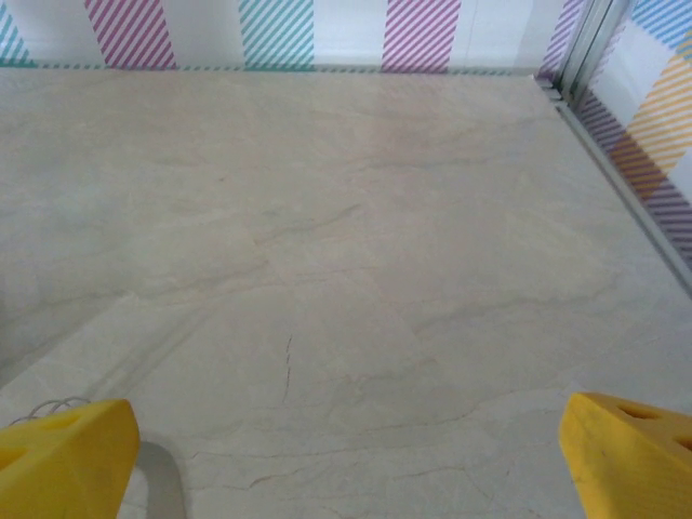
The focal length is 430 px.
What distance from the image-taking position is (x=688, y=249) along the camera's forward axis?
1.300 feet

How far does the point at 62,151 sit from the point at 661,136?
0.603 metres

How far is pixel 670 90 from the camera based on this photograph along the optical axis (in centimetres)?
43.2

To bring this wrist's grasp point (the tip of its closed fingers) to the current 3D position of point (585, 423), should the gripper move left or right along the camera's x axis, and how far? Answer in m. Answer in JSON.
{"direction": "right", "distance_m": 0.048}

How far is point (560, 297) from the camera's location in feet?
1.012

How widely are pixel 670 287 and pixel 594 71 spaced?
0.347m

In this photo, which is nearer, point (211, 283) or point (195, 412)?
point (195, 412)

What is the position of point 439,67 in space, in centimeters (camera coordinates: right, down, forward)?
(13.0, -25.6, 55.9)

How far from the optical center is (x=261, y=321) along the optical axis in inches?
11.20

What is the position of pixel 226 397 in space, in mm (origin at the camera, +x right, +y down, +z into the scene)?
(-67, 80, 249)

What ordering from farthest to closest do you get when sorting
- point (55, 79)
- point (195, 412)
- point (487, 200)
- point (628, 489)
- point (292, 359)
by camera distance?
point (55, 79) → point (487, 200) → point (292, 359) → point (195, 412) → point (628, 489)

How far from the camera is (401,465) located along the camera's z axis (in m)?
0.229

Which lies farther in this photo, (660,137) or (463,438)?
(660,137)

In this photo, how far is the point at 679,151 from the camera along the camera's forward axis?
1.385 ft

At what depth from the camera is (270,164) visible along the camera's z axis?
396mm

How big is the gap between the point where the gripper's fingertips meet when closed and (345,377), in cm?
17.2

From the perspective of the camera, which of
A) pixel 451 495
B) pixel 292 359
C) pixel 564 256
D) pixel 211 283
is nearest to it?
pixel 451 495

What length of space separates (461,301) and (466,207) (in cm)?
10.3

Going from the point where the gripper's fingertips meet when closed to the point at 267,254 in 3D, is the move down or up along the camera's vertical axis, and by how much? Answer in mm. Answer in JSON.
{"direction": "up", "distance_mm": 40}

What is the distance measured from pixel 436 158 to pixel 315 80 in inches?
7.66

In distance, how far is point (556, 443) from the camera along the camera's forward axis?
240mm

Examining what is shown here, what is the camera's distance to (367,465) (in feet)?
0.748

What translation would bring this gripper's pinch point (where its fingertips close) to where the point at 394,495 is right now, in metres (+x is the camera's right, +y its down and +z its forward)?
(0.026, 0.087, 0.126)

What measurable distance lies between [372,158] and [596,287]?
0.221 m

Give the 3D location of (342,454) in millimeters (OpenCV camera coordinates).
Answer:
(1, 106, 231)

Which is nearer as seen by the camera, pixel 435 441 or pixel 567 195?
pixel 435 441

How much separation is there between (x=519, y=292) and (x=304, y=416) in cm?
17.9
